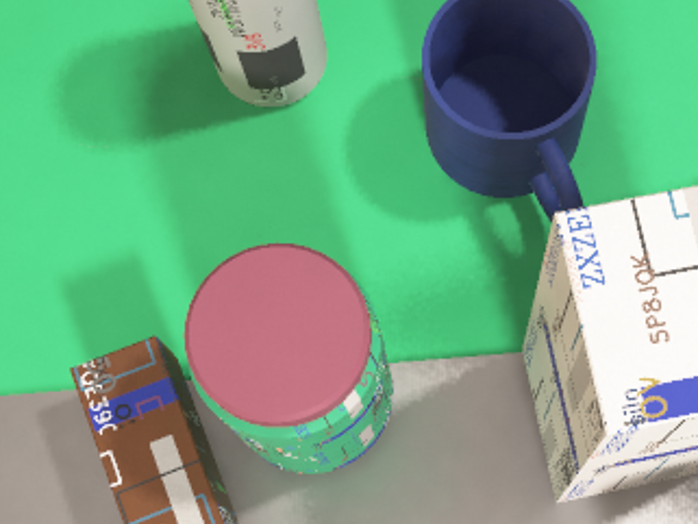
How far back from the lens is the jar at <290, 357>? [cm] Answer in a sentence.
The scene depth at the jar at <290, 357> is 47.5 centimeters.

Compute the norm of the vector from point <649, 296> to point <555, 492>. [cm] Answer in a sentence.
The actual distance between point <649, 296> and point <555, 492> is close to 19.7 centimeters.

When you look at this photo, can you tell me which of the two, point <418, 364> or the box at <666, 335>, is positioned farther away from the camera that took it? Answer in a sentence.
Comparing how far point <418, 364> and the box at <666, 335> are from the camera, the farther is point <418, 364>.

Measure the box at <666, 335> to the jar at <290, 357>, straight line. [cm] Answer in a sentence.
The distance of the box at <666, 335> from the jar at <290, 357> is about 14.2 centimeters.

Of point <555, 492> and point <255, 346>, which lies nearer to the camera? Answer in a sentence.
Checking point <555, 492> against point <255, 346>, the one with less depth is point <255, 346>.

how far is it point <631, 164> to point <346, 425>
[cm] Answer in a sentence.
The Euclidean distance from point <631, 164> to point <346, 425> measures 21.0 centimeters.

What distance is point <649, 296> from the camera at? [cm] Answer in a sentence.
Measured from the camera, point <649, 296> is 39.9 centimeters away.

